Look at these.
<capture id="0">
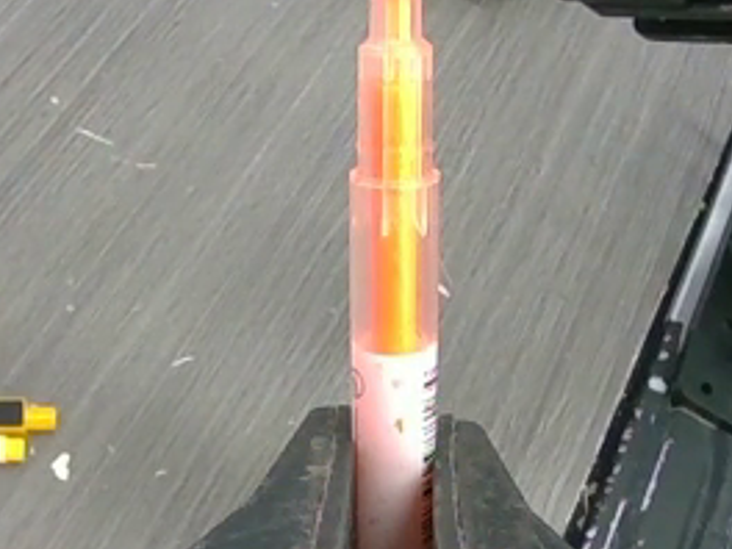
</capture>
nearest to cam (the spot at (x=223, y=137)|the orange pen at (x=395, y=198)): the orange pen at (x=395, y=198)
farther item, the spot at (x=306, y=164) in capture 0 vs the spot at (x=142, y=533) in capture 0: the spot at (x=306, y=164) in capture 0
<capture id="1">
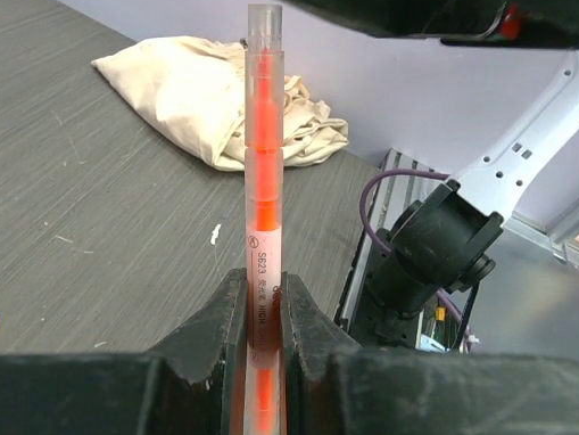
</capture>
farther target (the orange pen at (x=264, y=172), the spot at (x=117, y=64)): the spot at (x=117, y=64)
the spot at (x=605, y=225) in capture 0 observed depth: 21.4 inches
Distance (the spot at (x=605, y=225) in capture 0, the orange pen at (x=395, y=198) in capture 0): 17.5 inches
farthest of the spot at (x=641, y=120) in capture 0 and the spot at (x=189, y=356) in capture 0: the spot at (x=641, y=120) in capture 0
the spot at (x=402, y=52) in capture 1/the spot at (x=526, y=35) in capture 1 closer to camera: the spot at (x=526, y=35) in capture 1
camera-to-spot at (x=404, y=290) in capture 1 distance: 17.9 inches
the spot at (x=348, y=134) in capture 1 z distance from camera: 29.6 inches
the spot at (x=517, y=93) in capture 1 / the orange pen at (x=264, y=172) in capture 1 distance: 25.2 inches
